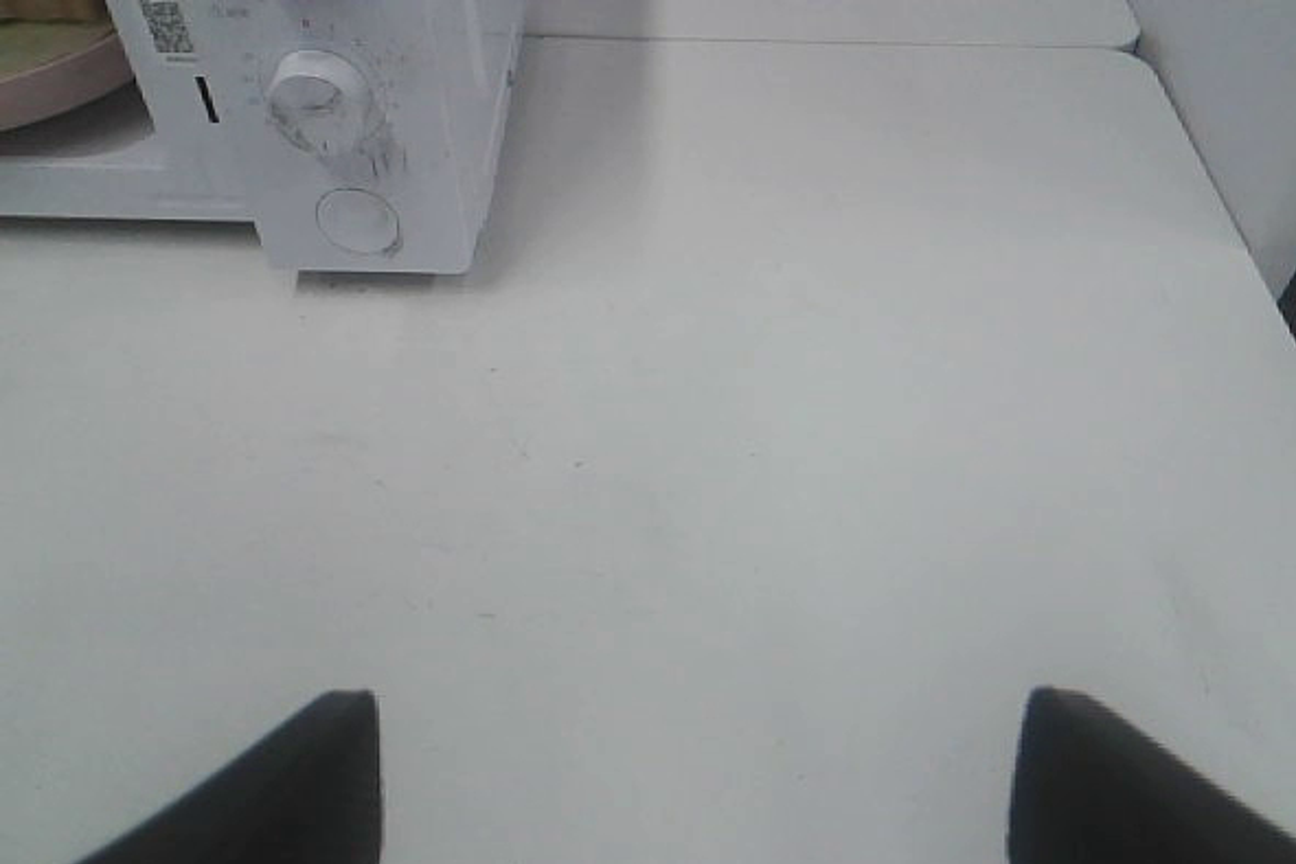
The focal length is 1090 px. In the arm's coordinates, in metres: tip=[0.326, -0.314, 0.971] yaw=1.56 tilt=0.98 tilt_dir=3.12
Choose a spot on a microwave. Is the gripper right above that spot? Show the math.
Microwave: at (334, 126)
Going straight down, the gripper lands: below the image
Error right in the image ≈ -0.134 m
Error up in the image ≈ 0.321 m
Image right, in the arm's axes = (cos(yaw), sin(yaw)) = (cos(1.56), sin(1.56)) = (0.011, 1.000)
Image up, in the arm's axes = (-sin(yaw), cos(yaw)) = (-1.000, 0.011)
Move = error right · image right + error up · image up = -0.134 · (0.011, 1.000) + 0.321 · (-1.000, 0.011) = (-0.322, -0.130) m
New position = tip + move = (0.326, -0.314) + (-0.322, -0.130) = (0.004, -0.444) m
Distance to move = √((-0.322)² + (-0.130)²) = 0.347 m
Lined up (within 0.02 m)? 0.347 ≥ 0.02, so no
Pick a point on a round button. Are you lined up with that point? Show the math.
Round button: at (358, 220)
Going straight down, the gripper lands: below the image
Error right in the image ≈ -0.140 m
Error up in the image ≈ 0.334 m
Image right, in the arm's axes = (cos(yaw), sin(yaw)) = (cos(1.56), sin(1.56)) = (0.011, 1.000)
Image up, in the arm's axes = (-sin(yaw), cos(yaw)) = (-1.000, 0.011)
Move = error right · image right + error up · image up = -0.140 · (0.011, 1.000) + 0.334 · (-1.000, 0.011) = (-0.336, -0.136) m
New position = tip + move = (0.326, -0.314) + (-0.336, -0.136) = (-0.010, -0.450) m
Distance to move = √((-0.336)² + (-0.136)²) = 0.362 m
Lined up (within 0.02 m)? 0.362 ≥ 0.02, so no
